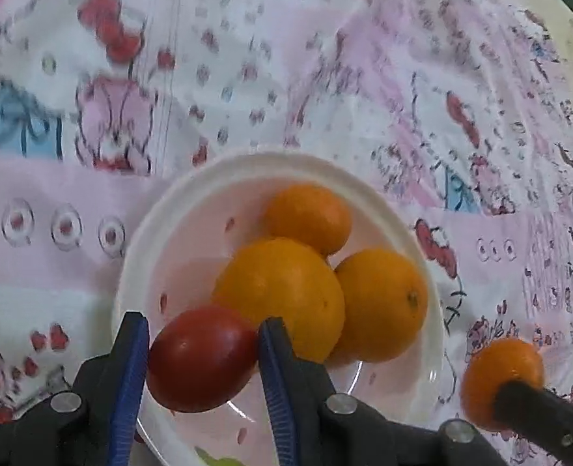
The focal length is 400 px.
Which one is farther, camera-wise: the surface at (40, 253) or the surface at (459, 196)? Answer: surface at (459, 196)
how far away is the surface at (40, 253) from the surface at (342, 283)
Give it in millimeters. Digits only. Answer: 145
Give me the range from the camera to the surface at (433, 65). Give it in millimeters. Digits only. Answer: 370
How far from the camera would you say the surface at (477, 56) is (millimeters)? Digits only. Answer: 396
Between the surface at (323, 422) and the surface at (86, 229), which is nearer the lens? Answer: surface at (323, 422)
